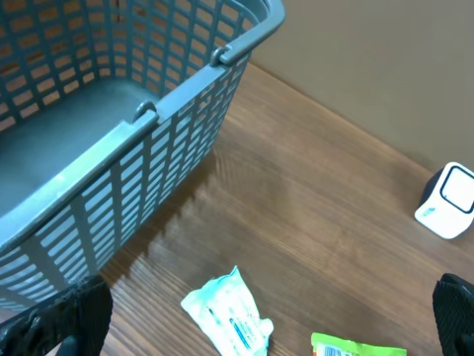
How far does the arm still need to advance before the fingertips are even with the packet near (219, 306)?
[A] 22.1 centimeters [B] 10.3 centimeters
A
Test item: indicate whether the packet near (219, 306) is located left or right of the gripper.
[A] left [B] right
A
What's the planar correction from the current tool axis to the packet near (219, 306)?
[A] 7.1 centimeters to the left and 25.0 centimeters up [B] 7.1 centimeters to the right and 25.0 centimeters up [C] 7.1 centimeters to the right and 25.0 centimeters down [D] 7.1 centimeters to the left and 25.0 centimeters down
D
